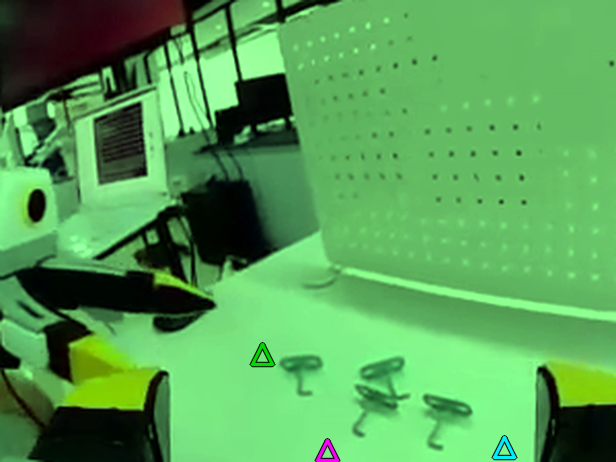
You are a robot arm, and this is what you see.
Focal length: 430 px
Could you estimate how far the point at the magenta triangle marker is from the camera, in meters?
0.330 m.
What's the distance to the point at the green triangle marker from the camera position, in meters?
0.496 m.
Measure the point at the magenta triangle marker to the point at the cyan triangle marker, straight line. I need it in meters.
0.141 m.
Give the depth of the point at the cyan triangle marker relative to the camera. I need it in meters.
0.279 m.
